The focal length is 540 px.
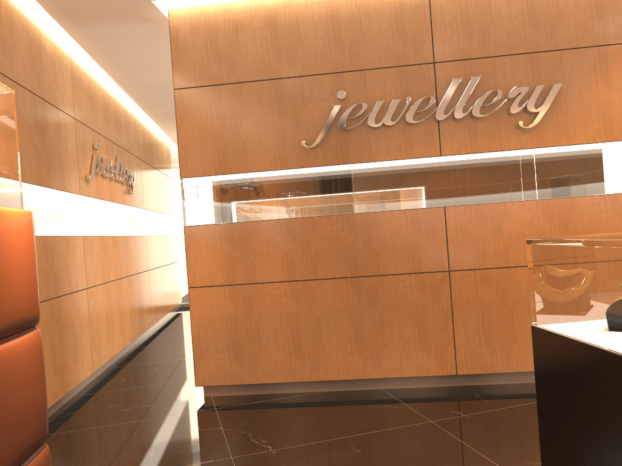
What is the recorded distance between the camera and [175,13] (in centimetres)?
449

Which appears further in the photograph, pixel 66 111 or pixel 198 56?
pixel 66 111

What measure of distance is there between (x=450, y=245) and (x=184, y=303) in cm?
764

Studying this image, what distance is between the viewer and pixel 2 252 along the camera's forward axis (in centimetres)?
194

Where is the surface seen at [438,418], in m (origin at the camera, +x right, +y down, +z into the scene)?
(0.86, 1.26, 3.64)

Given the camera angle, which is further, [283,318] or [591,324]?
[283,318]

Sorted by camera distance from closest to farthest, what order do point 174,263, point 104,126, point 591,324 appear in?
point 591,324 < point 104,126 < point 174,263

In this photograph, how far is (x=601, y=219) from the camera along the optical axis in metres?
4.17

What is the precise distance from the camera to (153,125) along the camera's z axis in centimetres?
928

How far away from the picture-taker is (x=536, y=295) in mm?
2281

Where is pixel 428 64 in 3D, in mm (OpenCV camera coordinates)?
(937, -1349, 4295)

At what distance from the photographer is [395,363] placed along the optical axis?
171 inches

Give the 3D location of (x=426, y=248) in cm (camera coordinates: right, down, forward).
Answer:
(92, 12, 430)

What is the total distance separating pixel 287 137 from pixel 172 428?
2385mm

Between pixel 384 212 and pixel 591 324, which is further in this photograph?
pixel 384 212

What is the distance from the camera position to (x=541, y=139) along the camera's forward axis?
421 centimetres

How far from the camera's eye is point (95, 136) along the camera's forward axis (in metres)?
5.90

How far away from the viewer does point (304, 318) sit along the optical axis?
4.41 meters

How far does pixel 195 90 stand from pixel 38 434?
10.1 feet

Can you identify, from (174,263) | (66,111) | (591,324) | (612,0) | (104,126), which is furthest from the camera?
(174,263)

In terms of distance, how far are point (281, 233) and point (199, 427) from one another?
1.60 m

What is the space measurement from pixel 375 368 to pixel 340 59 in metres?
2.52

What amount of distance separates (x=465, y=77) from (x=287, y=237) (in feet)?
6.25
